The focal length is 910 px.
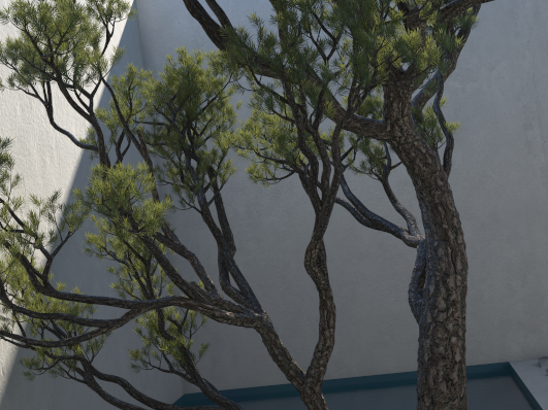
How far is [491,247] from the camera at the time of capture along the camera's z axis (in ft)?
19.4

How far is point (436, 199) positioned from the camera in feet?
10.2

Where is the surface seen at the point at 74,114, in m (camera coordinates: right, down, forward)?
(-1.04, -0.47, 4.73)

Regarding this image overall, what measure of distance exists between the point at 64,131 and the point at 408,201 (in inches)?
124

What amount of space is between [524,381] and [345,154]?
2106 millimetres

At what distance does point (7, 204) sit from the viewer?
2639mm

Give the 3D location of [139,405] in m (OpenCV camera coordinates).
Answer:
(-0.76, 1.14, 5.18)

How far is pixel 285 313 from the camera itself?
20.0ft

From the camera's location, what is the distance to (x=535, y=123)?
587 centimetres

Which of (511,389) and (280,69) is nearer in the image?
(280,69)

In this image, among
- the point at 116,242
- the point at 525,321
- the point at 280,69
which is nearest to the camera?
the point at 280,69

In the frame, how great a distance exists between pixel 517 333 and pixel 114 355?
8.59 feet

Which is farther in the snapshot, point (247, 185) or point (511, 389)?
point (247, 185)

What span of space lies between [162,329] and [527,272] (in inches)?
128

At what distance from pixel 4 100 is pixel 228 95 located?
96 cm

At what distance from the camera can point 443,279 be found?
302cm

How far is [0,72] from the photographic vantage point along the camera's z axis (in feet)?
12.7

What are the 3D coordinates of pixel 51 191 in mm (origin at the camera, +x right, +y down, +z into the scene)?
(-1049, -66, 4271)

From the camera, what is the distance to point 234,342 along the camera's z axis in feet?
20.1

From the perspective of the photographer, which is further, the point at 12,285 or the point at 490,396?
the point at 490,396

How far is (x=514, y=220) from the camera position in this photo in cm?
588

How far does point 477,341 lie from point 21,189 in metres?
3.25

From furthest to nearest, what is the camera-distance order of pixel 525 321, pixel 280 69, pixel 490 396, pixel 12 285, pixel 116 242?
1. pixel 525 321
2. pixel 490 396
3. pixel 116 242
4. pixel 12 285
5. pixel 280 69
